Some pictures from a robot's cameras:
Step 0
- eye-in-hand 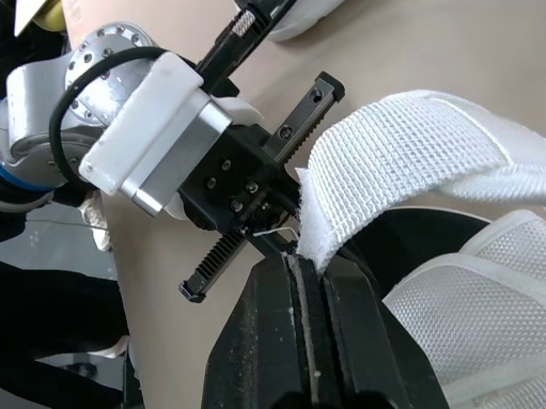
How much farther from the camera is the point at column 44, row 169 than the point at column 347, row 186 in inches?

about 6.9 inches

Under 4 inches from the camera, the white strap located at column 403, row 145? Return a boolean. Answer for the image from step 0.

true

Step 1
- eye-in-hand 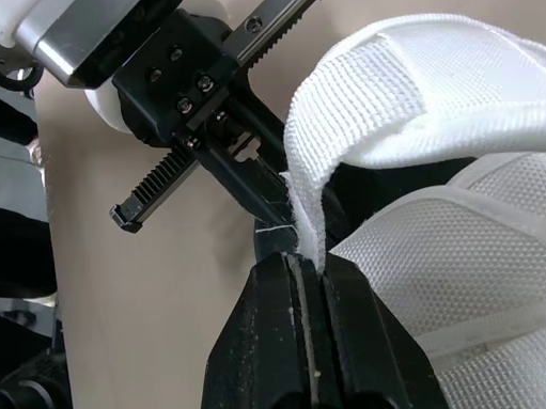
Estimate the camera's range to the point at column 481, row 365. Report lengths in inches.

about 3.1 inches

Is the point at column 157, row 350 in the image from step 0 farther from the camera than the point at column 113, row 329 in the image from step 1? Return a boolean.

true

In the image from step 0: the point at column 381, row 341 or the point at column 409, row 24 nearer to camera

the point at column 381, row 341

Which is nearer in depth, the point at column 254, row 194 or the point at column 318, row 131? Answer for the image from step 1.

the point at column 318, row 131

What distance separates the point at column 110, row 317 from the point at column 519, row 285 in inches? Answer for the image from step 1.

about 8.5 inches

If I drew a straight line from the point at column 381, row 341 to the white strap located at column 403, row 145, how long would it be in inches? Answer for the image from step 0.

about 1.3 inches

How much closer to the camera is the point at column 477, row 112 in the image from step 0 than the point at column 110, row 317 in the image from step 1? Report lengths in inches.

6.5 inches

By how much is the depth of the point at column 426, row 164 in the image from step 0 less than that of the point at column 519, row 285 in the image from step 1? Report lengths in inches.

0.8 inches

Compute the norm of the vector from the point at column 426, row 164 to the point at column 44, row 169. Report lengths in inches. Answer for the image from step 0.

about 9.6 inches

